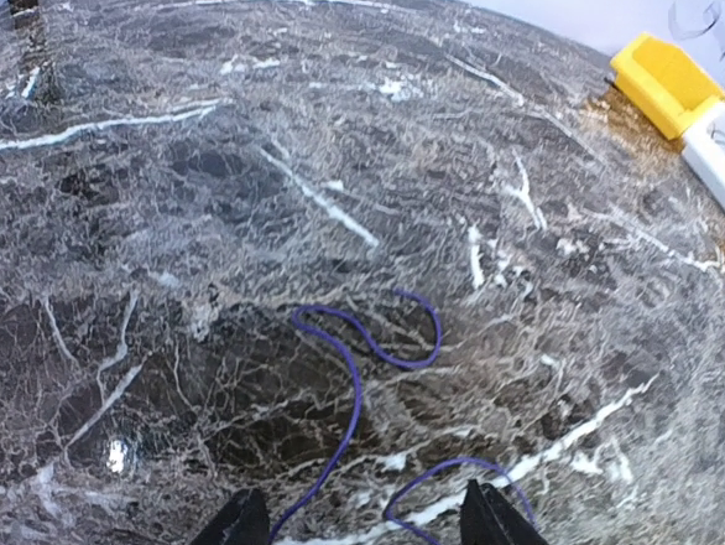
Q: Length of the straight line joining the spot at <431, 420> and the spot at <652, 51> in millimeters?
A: 540
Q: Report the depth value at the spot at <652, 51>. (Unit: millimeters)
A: 404
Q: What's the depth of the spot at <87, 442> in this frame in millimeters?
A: 128
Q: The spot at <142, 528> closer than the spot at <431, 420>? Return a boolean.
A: True
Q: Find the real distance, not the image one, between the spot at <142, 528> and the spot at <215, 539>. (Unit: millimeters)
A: 81
